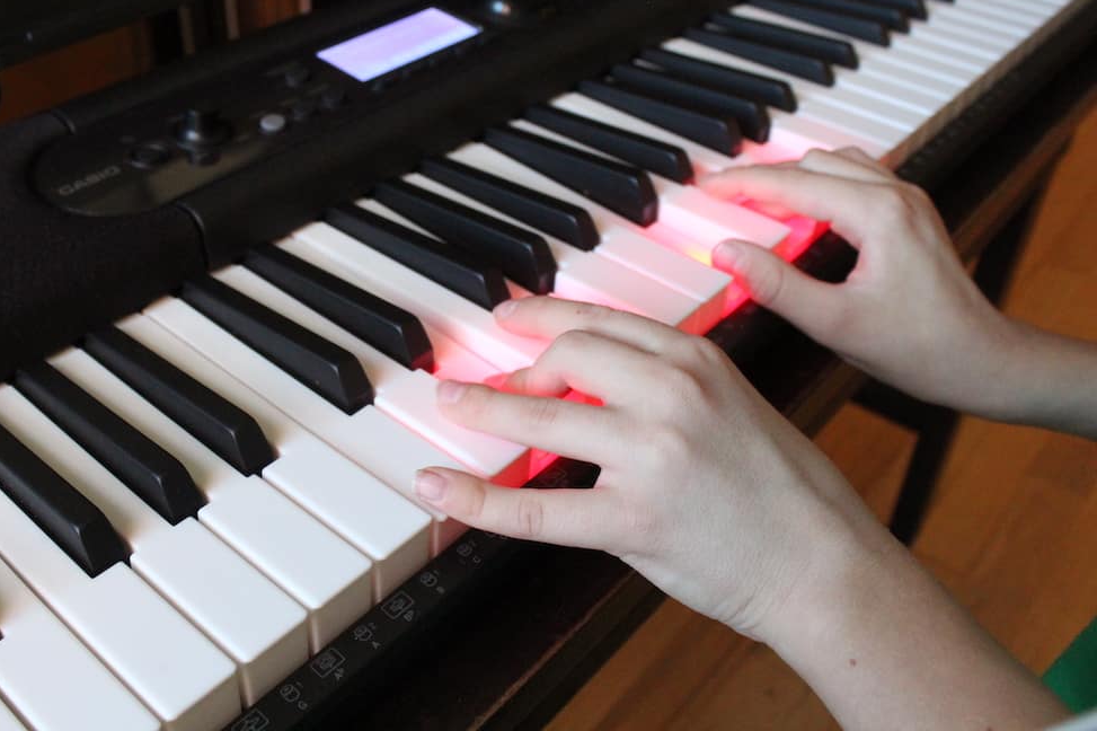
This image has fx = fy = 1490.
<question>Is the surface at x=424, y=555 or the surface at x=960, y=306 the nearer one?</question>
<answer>The surface at x=424, y=555</answer>
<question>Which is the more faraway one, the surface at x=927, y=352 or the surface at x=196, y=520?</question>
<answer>The surface at x=927, y=352</answer>
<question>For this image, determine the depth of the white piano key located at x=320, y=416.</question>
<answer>Roughly 415 millimeters</answer>
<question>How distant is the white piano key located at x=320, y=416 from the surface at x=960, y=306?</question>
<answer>Roughly 238 millimeters</answer>
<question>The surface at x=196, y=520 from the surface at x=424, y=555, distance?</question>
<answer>Roughly 59 millimeters</answer>
